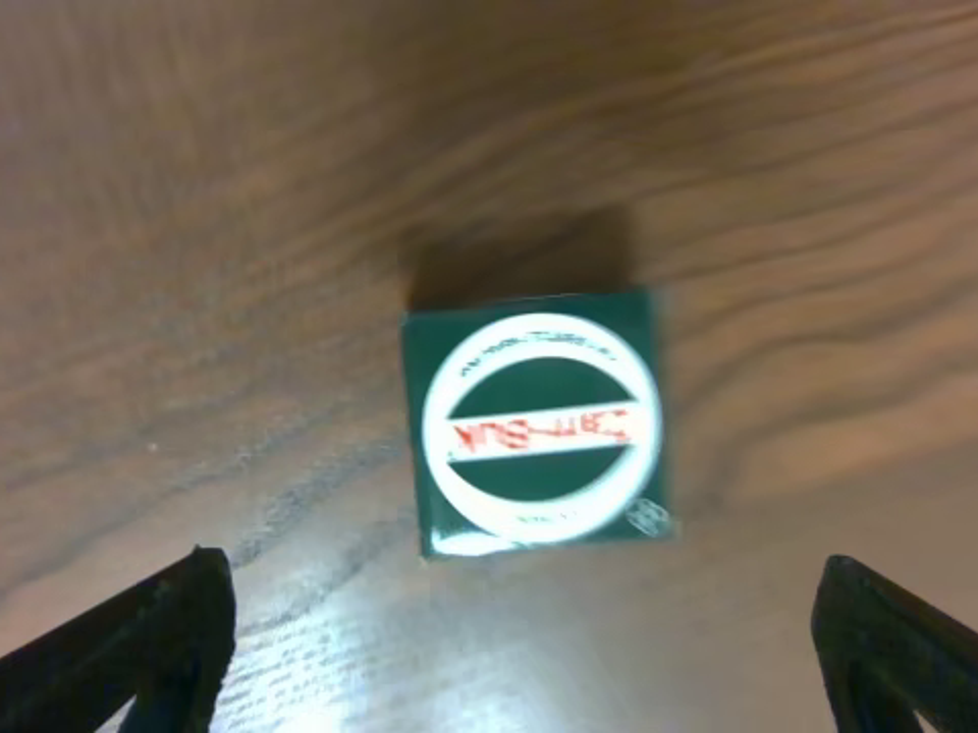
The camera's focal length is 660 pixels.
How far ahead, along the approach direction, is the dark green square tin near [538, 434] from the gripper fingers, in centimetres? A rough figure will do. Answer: Roughly 6cm.
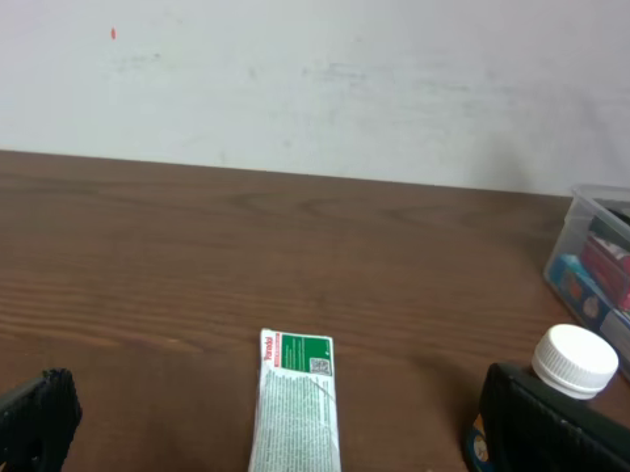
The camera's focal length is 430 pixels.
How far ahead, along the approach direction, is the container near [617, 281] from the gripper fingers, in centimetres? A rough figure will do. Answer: Roughly 22cm.
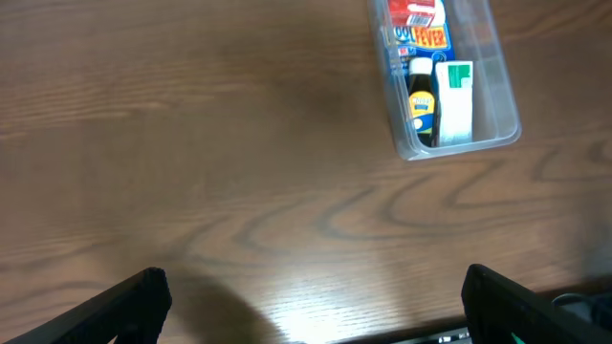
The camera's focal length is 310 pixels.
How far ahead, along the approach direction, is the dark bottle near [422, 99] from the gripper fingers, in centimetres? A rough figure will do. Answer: Roughly 36cm.
